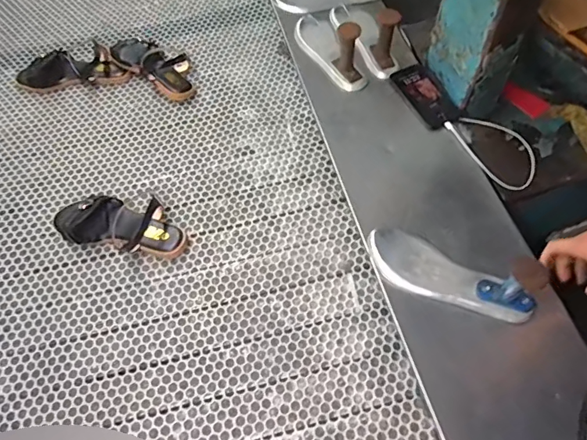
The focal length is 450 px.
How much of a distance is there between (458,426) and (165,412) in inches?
15.14

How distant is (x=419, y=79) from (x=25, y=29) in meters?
0.893

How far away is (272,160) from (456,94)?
36.3 cm

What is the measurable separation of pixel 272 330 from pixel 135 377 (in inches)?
8.06

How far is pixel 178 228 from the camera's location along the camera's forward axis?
2.465ft

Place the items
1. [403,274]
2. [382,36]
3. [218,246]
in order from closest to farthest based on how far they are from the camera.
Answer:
1. [403,274]
2. [218,246]
3. [382,36]

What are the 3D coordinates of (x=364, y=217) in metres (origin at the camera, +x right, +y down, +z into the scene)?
(0.113, -0.004, 0.715)

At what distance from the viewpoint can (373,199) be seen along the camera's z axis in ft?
2.390

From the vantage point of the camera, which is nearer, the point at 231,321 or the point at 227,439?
the point at 227,439

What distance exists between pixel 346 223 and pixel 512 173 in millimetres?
317

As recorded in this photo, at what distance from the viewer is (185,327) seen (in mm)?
670

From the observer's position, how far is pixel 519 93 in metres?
0.889

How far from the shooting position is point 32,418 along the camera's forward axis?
0.613 meters

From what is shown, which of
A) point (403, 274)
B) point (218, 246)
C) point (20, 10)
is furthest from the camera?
point (20, 10)

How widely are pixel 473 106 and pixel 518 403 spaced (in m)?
0.502

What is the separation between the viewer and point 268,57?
3.160ft

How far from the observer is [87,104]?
0.914m

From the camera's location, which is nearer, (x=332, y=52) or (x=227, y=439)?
(x=227, y=439)

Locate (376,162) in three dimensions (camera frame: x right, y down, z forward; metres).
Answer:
(0.145, -0.099, 0.774)

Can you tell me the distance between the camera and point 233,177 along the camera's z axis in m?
0.803

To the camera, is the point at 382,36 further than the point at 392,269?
Yes

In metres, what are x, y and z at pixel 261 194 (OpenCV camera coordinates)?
(-0.055, -0.045, 0.781)

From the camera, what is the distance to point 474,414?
56.3 centimetres
